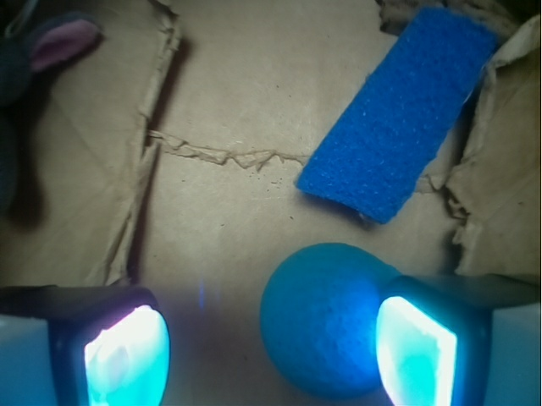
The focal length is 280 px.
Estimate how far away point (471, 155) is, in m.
0.080
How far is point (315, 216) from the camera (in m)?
0.093
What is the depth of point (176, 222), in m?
0.095
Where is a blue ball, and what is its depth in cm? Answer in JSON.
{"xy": [306, 289], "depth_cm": 7.2}
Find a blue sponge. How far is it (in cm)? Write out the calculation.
Position in the image: (366, 167)
Endpoints: (362, 87), (441, 143)
Size in the image = √((441 − 362)² + (143 − 87)²) = 97 px
Physical size ≈ 2.6 cm
Distance from the camera = focal length × physical size ÷ size in the image = 280 × 2.6 ÷ 97 = 7.5 cm
